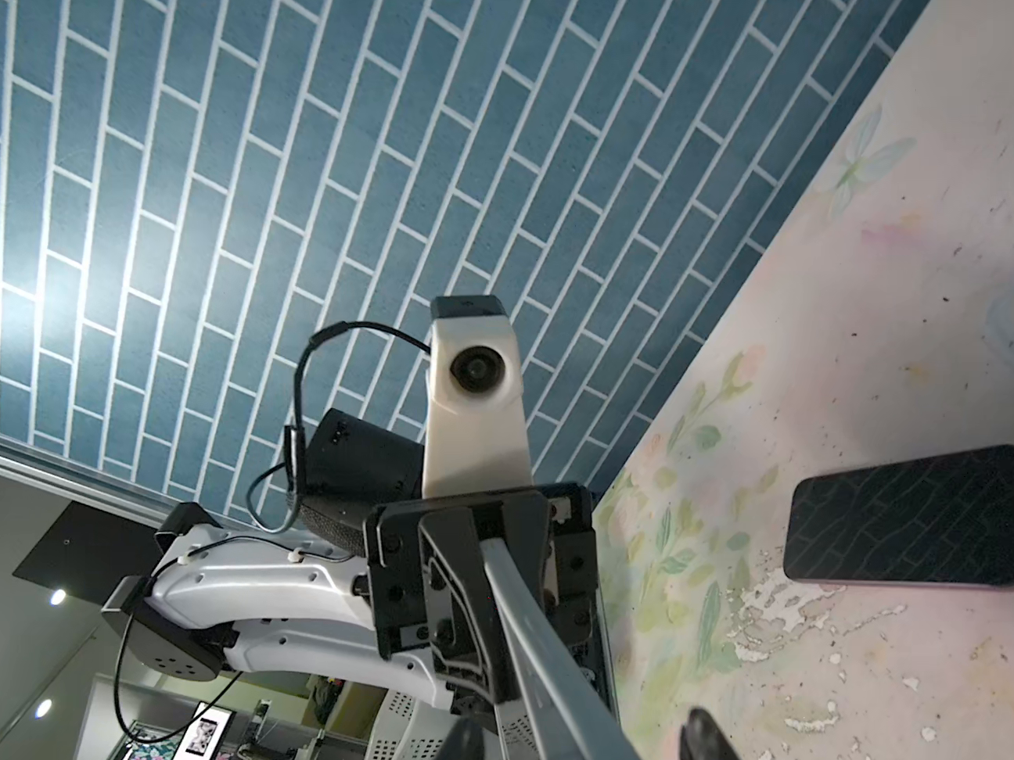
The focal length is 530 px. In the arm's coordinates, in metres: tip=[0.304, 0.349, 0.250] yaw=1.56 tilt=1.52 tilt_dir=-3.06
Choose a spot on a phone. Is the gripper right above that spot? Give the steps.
Phone: pixel (933, 520)
Spot straight below the gripper: (568, 738)
Gap right in the picture: about 0.019 m
Gap up in the picture: about 0.170 m
Picture right, in the arm's axes = (cos(yaw), sin(yaw)) = (cos(1.56), sin(1.56)) = (0.011, 1.000)
Picture up, in the arm's axes = (-sin(yaw), cos(yaw)) = (-1.000, 0.011)
Move = gap right * picture right + gap up * picture up = 0.019 * (0.011, 1.000) + 0.170 * (-1.000, 0.011) = (-0.170, 0.021) m
New position = tip + move = (0.304, 0.349) + (-0.170, 0.021) = (0.134, 0.370) m
Distance to move = sqrt((-0.170)^2 + 0.021^2) = 0.171 m
Lined up (within 0.02 m)? 0.171 >= 0.02, so no
